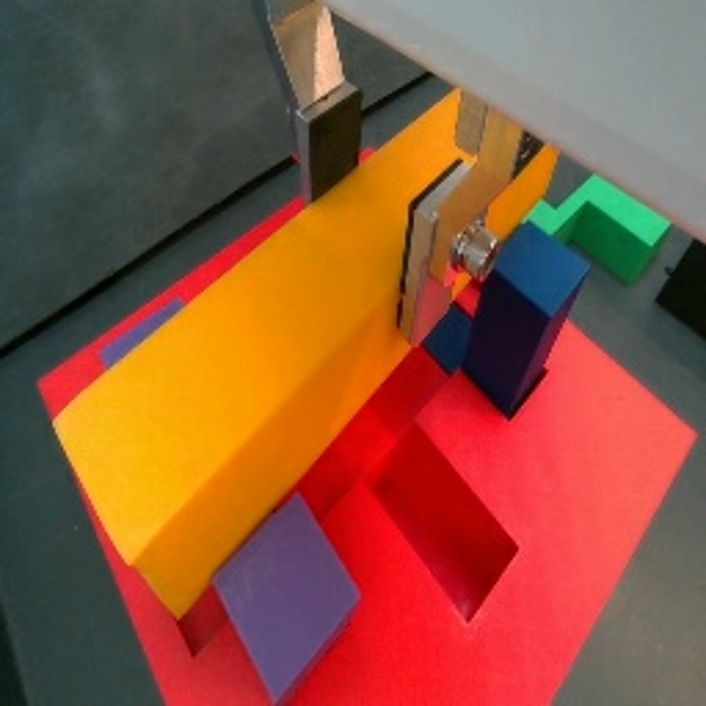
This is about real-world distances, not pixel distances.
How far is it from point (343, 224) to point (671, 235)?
342 mm

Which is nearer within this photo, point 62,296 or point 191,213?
point 62,296

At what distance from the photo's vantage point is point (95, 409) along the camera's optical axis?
0.339 ft

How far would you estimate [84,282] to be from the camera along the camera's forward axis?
1.012 feet

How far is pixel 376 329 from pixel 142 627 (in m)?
0.127

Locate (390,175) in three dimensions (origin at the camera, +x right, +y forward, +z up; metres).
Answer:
(0.016, 0.148, 0.046)

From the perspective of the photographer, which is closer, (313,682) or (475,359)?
(313,682)

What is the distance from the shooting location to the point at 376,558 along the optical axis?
0.177 m

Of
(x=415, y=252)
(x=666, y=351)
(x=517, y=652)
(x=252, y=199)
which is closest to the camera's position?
(x=415, y=252)

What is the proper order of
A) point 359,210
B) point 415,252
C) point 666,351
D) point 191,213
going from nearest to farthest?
point 415,252 → point 359,210 → point 666,351 → point 191,213

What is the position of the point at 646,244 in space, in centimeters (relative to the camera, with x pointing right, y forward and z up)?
(21.0, 29.8, 5.9)

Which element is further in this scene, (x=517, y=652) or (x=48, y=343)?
(x=48, y=343)

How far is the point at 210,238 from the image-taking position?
344mm

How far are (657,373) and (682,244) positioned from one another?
0.371 feet

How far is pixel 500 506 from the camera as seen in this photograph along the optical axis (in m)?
0.187

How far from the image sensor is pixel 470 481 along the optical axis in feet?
0.632

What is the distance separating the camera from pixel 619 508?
187 mm

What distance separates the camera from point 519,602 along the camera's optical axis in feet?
0.557

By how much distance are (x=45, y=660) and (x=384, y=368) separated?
0.202m

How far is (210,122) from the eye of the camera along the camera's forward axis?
0.345 meters

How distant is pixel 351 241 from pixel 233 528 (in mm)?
70

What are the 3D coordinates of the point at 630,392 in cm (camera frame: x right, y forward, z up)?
(14.3, 21.4, -1.4)

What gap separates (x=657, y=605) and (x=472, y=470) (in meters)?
0.120
